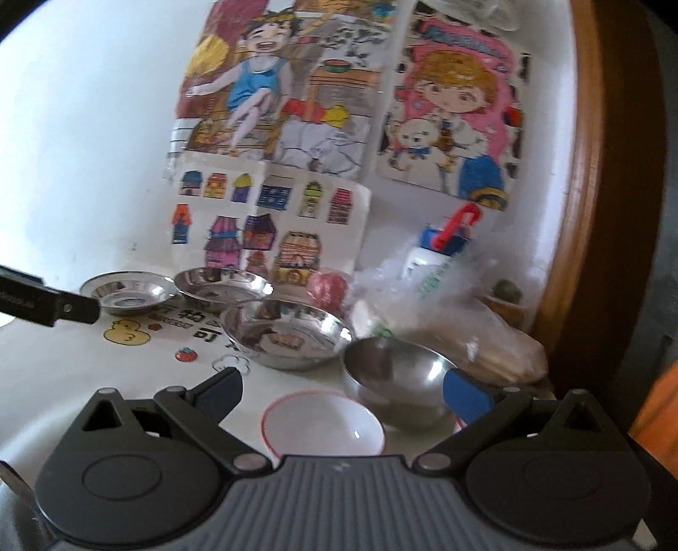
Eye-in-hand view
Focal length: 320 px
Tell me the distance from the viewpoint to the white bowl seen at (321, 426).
23.4 cm
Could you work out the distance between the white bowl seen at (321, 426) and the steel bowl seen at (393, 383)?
10.2 cm
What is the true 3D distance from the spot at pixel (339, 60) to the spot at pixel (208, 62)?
26.2 cm
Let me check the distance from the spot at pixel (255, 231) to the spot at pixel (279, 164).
13.0 cm
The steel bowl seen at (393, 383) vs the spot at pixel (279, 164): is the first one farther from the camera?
no
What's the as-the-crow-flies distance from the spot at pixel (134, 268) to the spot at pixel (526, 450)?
66.5 cm
